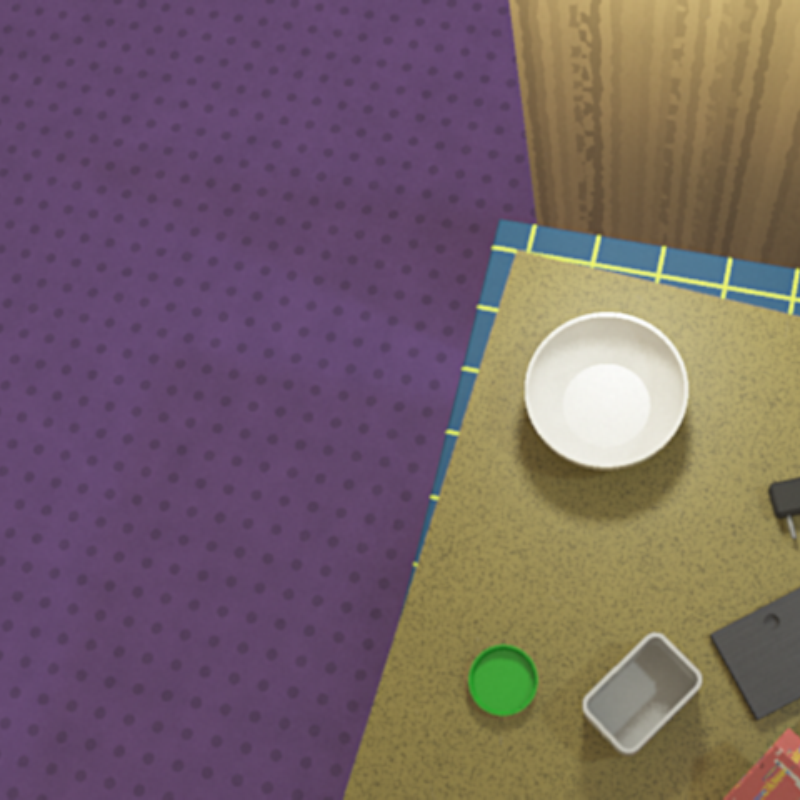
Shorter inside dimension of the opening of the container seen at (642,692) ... 5cm
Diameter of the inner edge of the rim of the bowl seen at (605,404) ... 12cm
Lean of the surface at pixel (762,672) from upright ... 90 deg
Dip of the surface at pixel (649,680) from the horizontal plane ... 0 deg
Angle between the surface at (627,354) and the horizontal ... 38 deg
